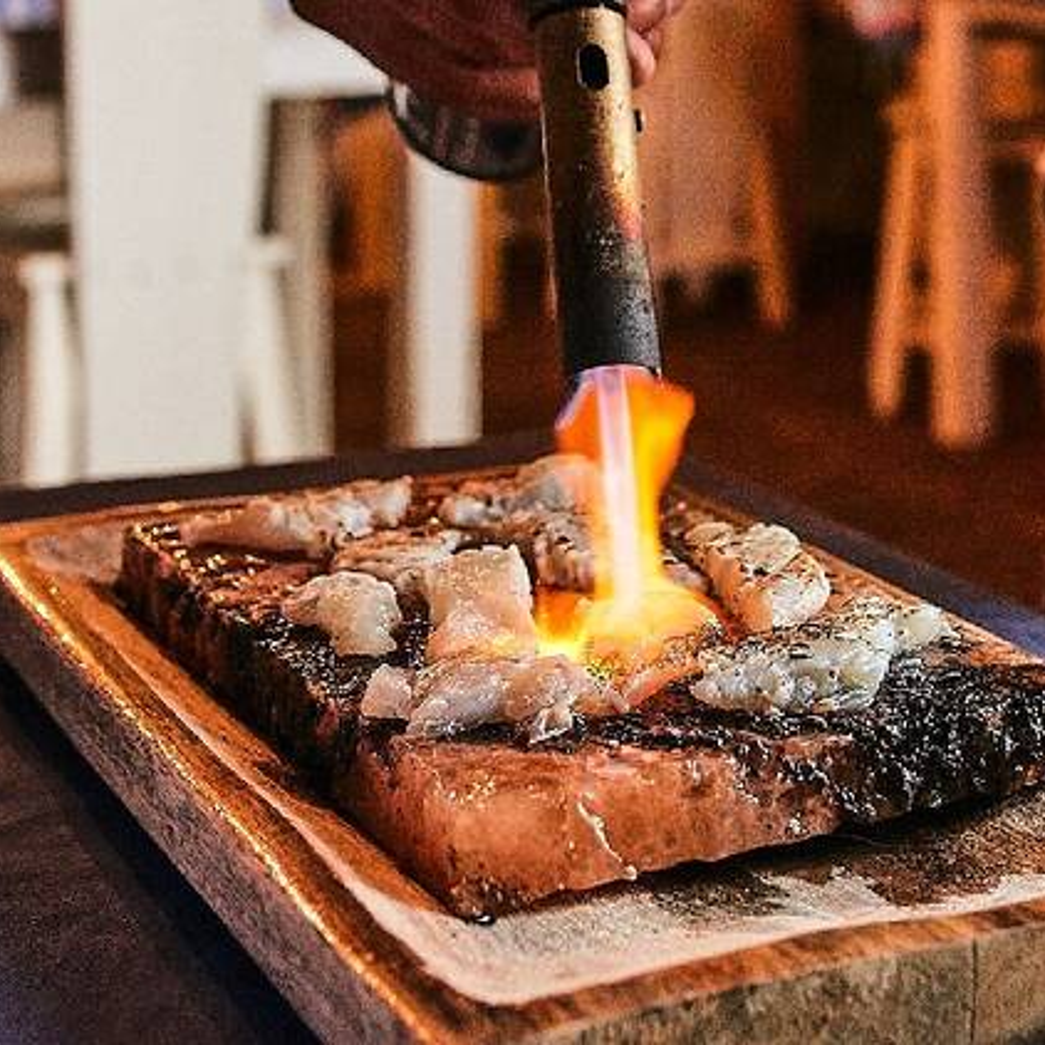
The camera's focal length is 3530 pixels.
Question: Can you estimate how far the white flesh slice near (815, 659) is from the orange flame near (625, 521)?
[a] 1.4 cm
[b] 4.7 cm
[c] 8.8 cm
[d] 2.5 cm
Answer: [c]

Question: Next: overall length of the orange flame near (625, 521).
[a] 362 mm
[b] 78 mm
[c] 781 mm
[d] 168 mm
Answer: [b]

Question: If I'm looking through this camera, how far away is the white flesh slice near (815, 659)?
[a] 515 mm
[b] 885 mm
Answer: [b]

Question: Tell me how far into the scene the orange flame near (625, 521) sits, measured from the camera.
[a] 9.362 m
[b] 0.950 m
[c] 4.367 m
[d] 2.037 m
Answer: [b]

